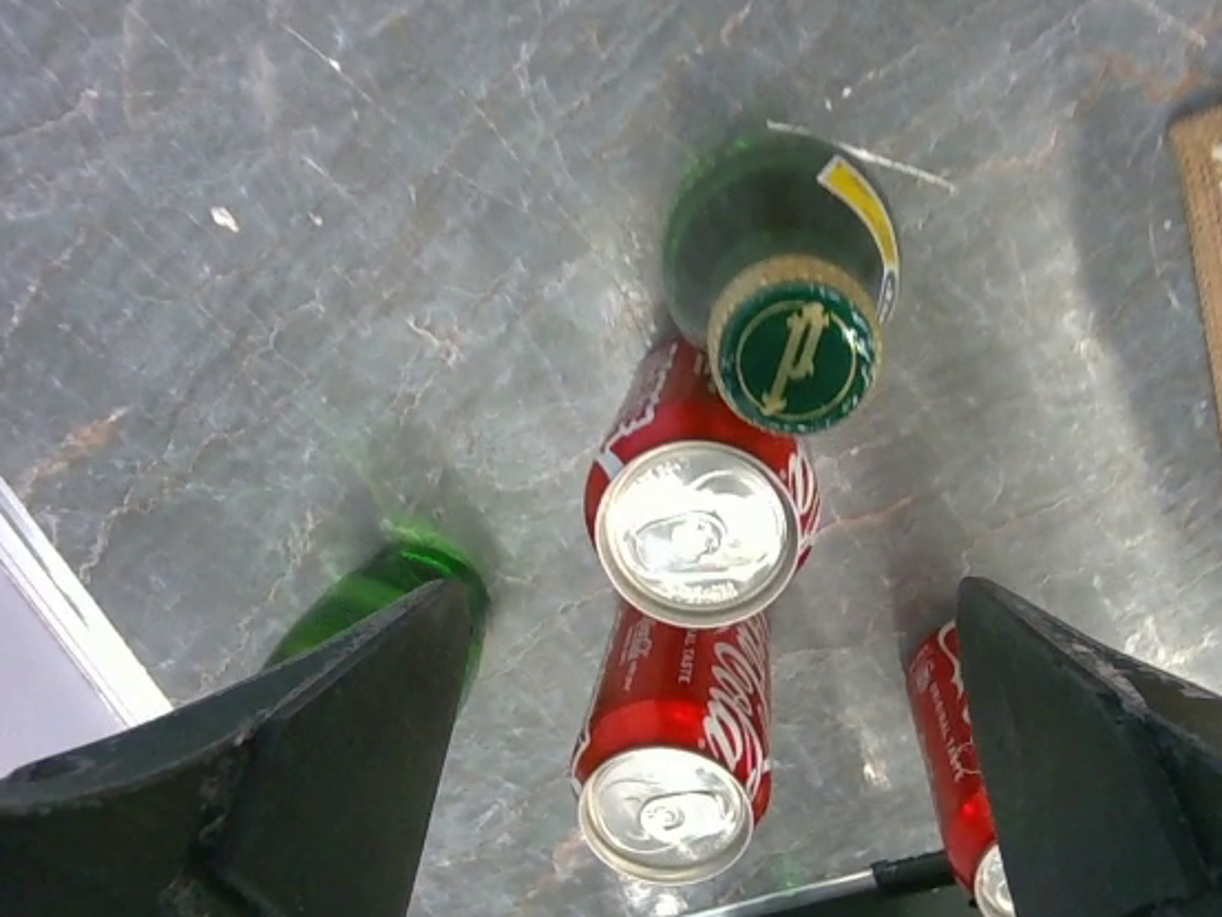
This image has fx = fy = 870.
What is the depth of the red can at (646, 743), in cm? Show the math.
Real size ≈ 5.9 cm
Opposite edges: (580, 738), (767, 753)
Size in the image = √((767 − 580)² + (753 − 738)²) = 188 px
Distance from the camera = focal length × real size ÷ size in the image = 870 × 5.9 ÷ 188 = 27.3 cm
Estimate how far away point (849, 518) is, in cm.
34.8
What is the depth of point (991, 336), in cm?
31.8
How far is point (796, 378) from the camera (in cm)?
13.5
